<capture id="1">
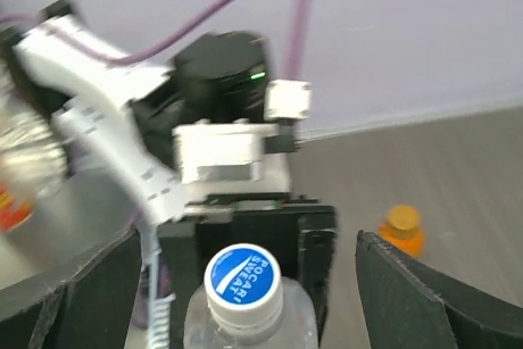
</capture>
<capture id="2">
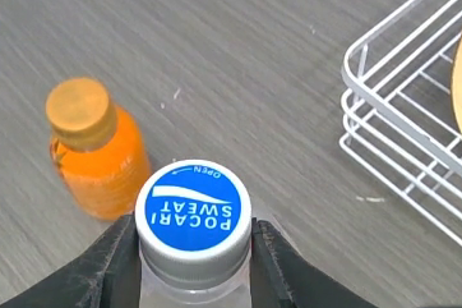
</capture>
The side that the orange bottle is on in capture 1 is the right.
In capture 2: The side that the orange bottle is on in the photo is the left.
